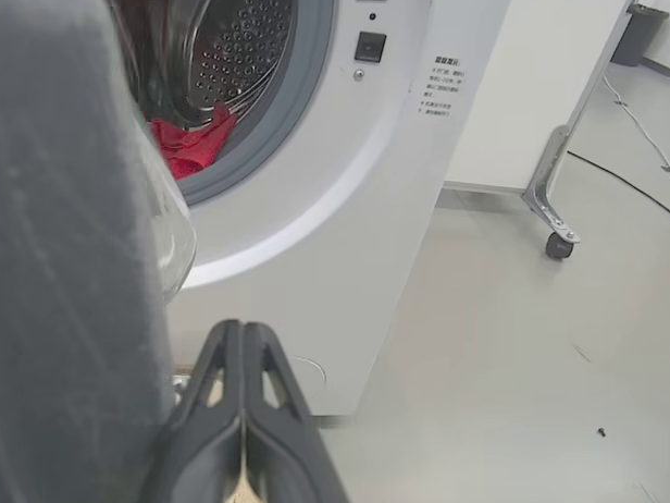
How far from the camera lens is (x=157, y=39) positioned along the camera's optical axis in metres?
0.633

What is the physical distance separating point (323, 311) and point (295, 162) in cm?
15.8

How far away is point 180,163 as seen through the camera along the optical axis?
44.2cm

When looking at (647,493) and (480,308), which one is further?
(480,308)

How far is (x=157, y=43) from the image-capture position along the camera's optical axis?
25.01 inches

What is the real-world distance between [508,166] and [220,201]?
0.849 meters

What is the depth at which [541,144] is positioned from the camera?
1.134m

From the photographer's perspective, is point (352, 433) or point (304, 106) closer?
point (304, 106)

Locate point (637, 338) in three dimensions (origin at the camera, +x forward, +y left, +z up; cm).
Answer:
(96.4, -49.3, -14.4)

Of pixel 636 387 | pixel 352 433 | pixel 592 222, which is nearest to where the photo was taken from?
pixel 352 433

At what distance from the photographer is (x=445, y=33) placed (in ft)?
1.262

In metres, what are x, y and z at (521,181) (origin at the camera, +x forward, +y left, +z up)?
(1.189, -0.381, 0.143)

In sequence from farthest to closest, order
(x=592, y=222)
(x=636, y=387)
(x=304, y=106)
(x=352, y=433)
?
(x=592, y=222), (x=636, y=387), (x=352, y=433), (x=304, y=106)

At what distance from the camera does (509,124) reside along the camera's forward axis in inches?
43.09

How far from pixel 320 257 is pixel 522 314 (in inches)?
22.40

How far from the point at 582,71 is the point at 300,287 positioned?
806 millimetres

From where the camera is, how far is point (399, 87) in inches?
16.22

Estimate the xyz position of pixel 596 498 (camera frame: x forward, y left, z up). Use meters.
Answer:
(0.672, -0.301, -0.289)

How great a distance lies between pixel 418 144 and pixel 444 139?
0.82 inches

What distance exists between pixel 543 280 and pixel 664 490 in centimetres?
41.6

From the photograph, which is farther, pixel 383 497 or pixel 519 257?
pixel 519 257

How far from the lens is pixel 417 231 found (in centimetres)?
48.9

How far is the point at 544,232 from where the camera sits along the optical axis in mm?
1205
